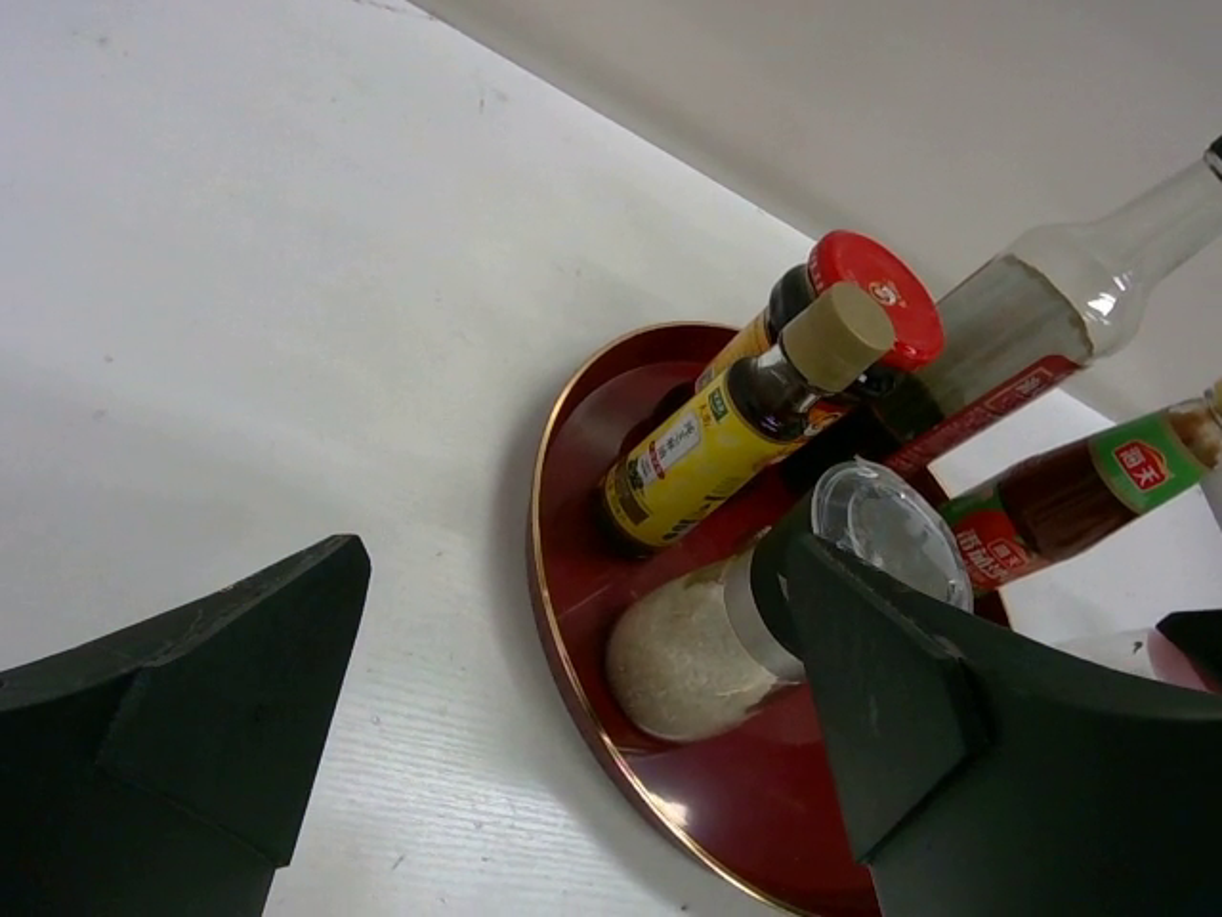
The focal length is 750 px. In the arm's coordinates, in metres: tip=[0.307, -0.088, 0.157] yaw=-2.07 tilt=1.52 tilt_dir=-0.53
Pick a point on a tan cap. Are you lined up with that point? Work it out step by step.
Tan cap: at (837, 335)
Going straight down, the gripper lands at: (368, 735)
Offset right in the image: about 0.086 m
Offset up in the image: about 0.097 m
Image right, in the arm's axes = (cos(yaw), sin(yaw)) = (cos(-2.07), sin(-2.07)) = (-0.479, -0.878)
Image up, in the arm's axes = (-sin(yaw), cos(yaw)) = (0.878, -0.479)
Move = offset right * image right + offset up * image up = 0.086 * (-0.479, -0.878) + 0.097 * (0.878, -0.479) = (0.044, -0.122) m
Goal = tip + move = (0.307, -0.088) + (0.044, -0.122) = (0.351, -0.210) m
Length of the move = sqrt(0.044^2 + (-0.122)^2) = 0.130 m
Lined up (within 0.02 m)? 0.130 >= 0.02, so no
